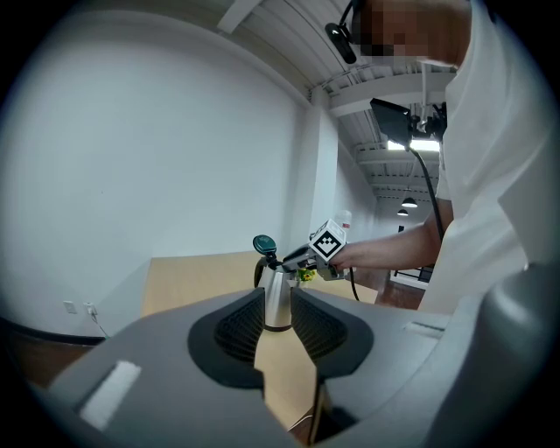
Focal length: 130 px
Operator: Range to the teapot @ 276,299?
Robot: Roughly 13.9 in
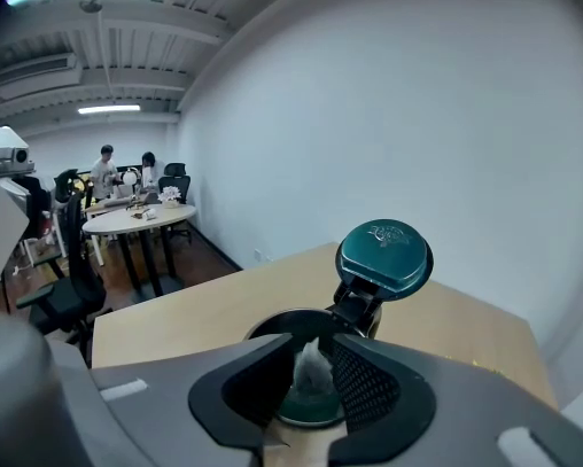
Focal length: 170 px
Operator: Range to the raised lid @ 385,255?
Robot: Roughly 5.4 in
